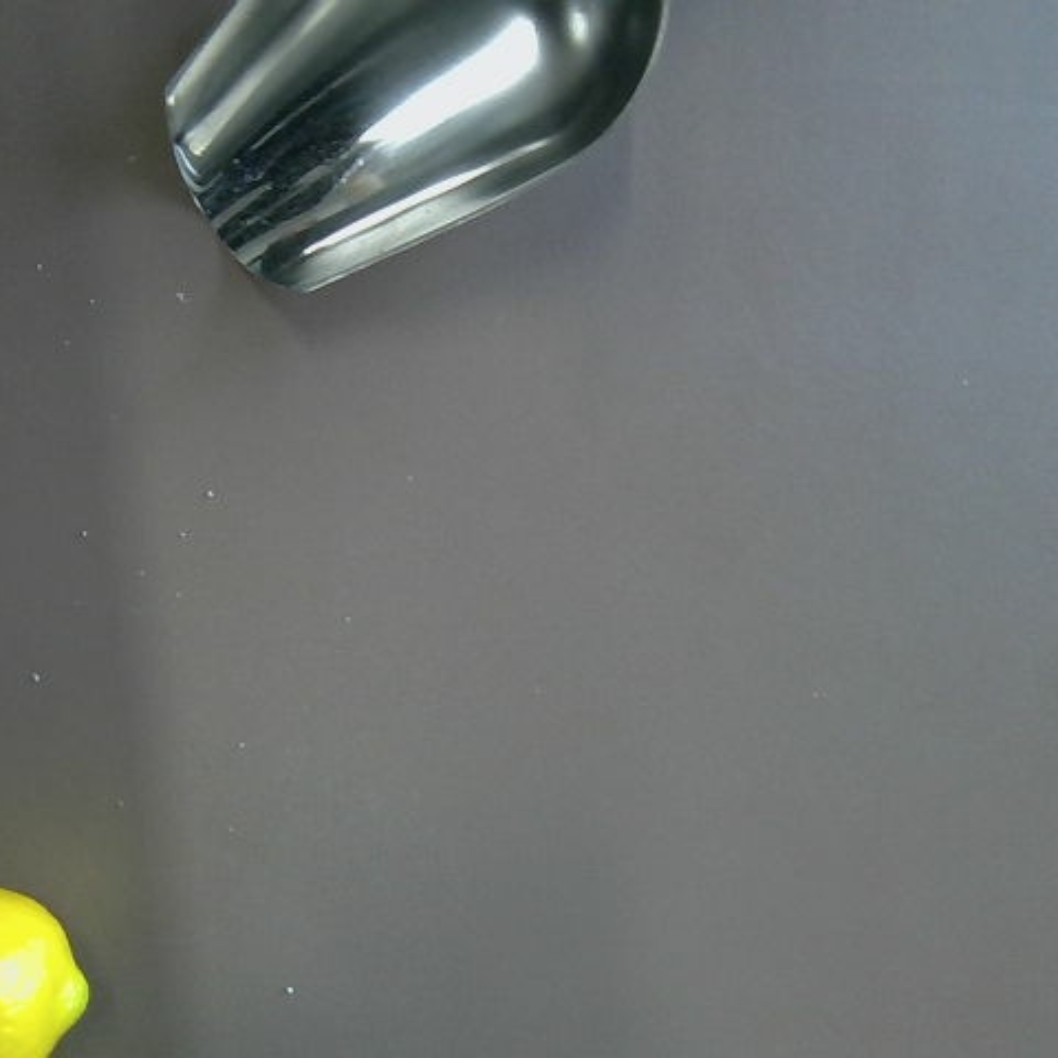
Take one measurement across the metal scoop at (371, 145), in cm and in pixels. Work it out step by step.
Actual size ≈ 11.9 cm
Endpoints: (173, 145), (583, 145)
Apparent size = 583 - 173 = 410 px
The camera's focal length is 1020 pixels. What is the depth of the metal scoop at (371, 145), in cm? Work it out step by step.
Depth = focal length × actual size / apparent size = 1020 × 11.9 / 410 = 29.6 cm
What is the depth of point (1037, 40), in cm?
32.2
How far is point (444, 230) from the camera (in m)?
0.32
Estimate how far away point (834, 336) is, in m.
0.34
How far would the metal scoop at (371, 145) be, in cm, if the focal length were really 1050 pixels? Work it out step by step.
Depth = focal length × actual size / apparent size = 1050 × 11.9 / 410 = 30.5 cm
